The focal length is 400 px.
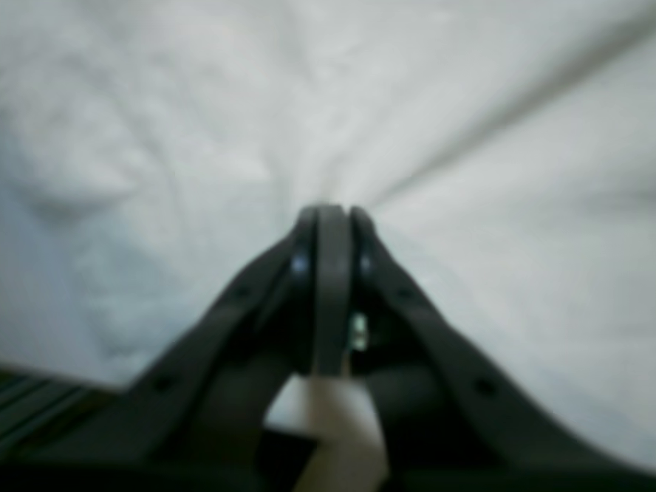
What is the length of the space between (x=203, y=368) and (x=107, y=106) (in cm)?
11.7

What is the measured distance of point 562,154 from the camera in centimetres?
10.4

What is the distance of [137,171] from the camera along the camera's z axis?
0.14 metres

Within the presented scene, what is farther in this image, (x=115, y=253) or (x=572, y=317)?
(x=115, y=253)

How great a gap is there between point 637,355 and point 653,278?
0.02m

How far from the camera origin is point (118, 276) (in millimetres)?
157

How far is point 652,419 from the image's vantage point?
0.10 meters

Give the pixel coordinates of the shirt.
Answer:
(509,208)

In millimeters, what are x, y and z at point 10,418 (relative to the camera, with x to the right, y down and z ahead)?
(-342, 186, 420)

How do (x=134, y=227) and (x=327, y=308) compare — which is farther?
(x=134, y=227)

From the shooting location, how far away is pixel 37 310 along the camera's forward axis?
0.583 ft

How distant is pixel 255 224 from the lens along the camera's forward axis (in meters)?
0.14

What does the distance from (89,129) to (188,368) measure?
0.12 meters

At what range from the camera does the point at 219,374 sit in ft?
0.22

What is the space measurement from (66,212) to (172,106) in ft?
0.21

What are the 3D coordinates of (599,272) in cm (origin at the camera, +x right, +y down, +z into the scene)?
(7.2, 0.7, 10.6)

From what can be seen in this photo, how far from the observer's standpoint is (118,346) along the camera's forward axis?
164 mm
